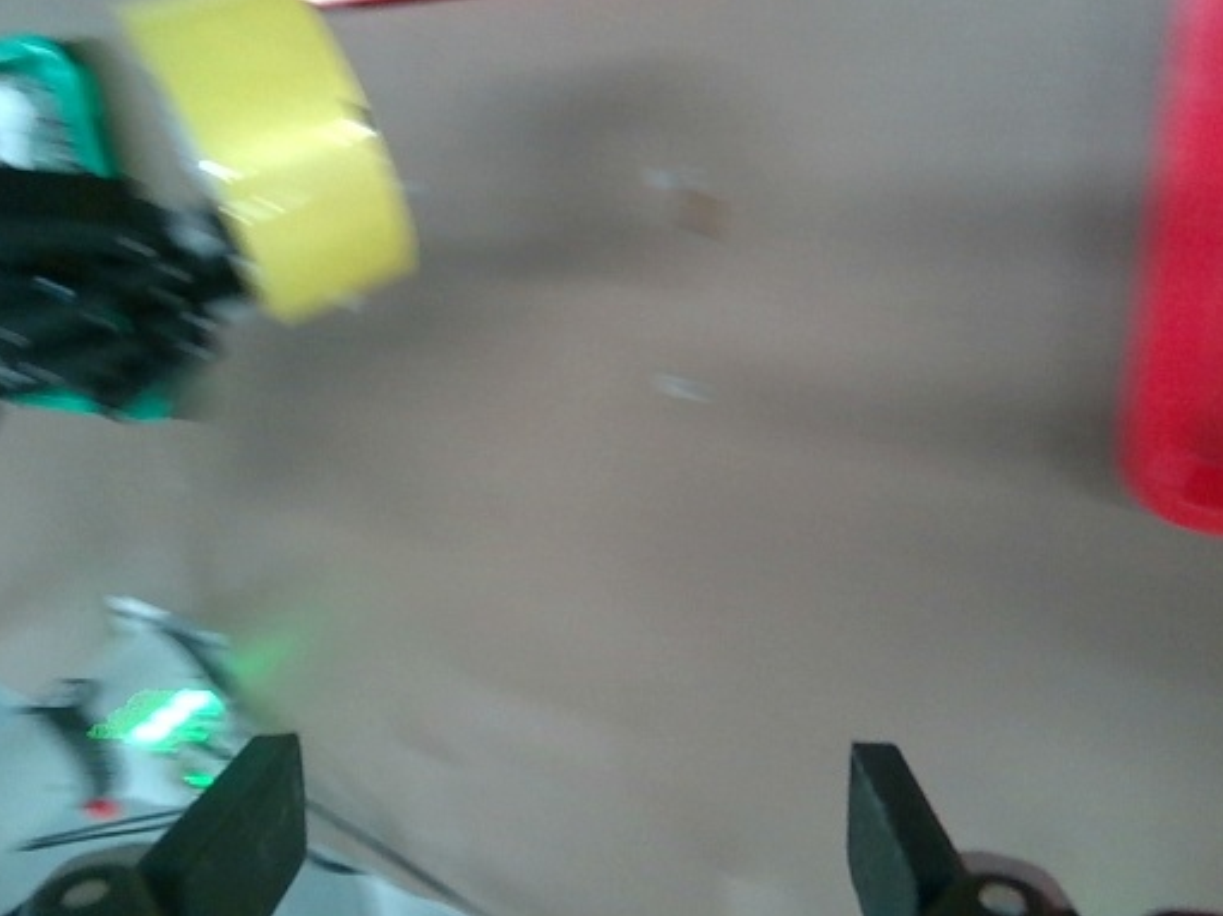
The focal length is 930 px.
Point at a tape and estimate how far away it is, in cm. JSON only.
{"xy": [264, 94], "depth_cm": 29.7}
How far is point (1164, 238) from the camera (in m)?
0.406
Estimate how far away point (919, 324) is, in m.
0.506
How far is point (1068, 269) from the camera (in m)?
0.459
